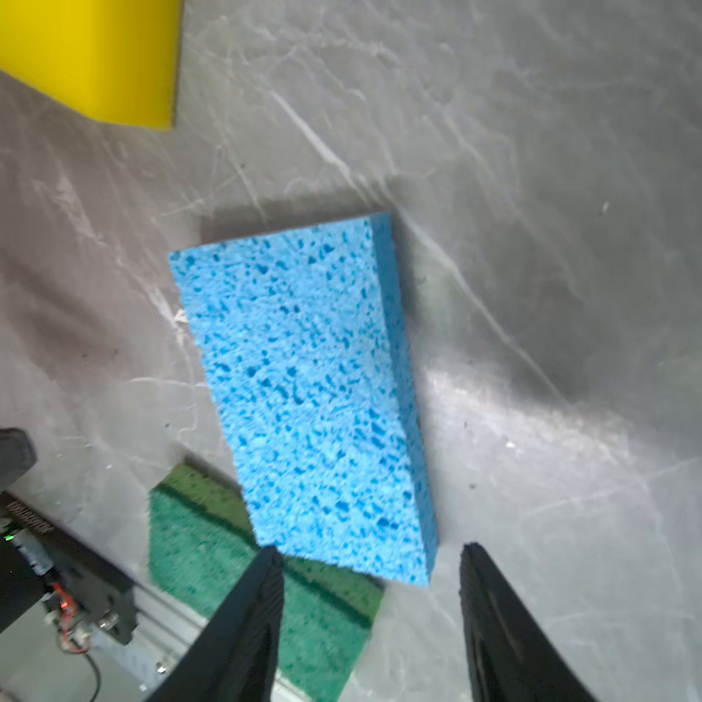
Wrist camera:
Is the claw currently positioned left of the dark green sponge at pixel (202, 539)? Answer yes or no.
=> no
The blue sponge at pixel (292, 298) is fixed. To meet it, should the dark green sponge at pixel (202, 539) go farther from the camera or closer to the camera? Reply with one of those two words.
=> closer
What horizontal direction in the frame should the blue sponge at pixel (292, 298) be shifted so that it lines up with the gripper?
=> right
